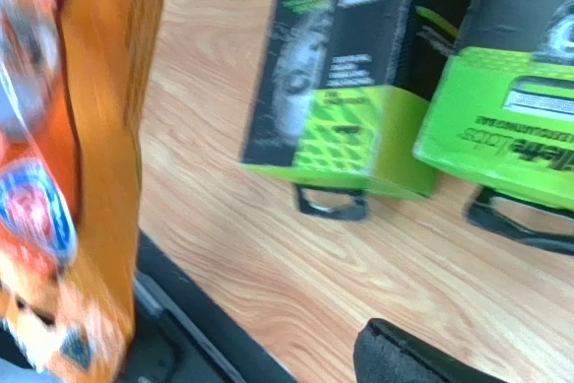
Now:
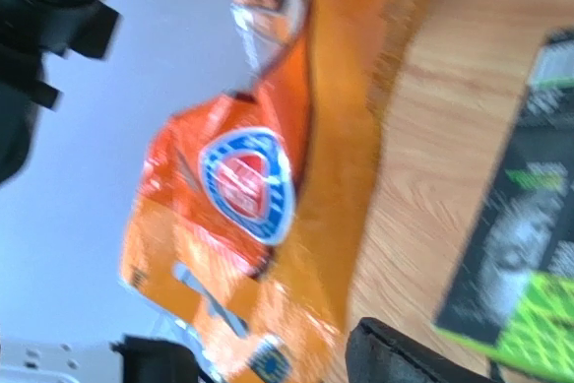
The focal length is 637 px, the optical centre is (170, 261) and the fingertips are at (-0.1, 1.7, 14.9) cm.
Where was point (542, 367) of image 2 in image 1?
[332, 175]
